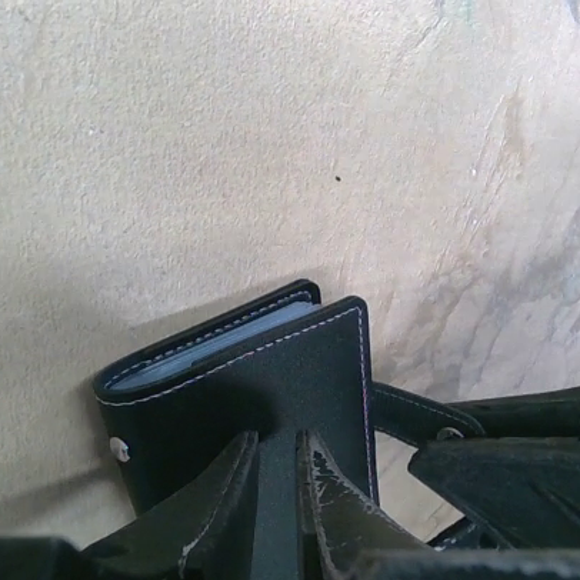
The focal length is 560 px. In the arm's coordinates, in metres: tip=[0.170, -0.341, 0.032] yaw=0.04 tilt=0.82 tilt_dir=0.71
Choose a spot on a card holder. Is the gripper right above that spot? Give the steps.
Card holder: at (279, 379)
Spot straight below the gripper: (266, 434)
Offset right in the image ≈ 0.004 m
Offset up in the image ≈ 0.016 m
Image right, in the arm's axes = (cos(yaw), sin(yaw)) = (cos(0.04), sin(0.04)) = (0.999, 0.040)
Image up, in the arm's axes = (-sin(yaw), cos(yaw)) = (-0.040, 0.999)
Move = offset right × image right + offset up × image up = 0.004 × (0.999, 0.040) + 0.016 × (-0.040, 0.999) = (0.003, 0.016) m
New position = tip + move = (0.170, -0.341) + (0.003, 0.016) = (0.173, -0.325) m
Distance to move = √(0.003² + 0.016²) = 0.016 m
Lined up (within 0.02 m)? 0.016 < 0.02, so yes
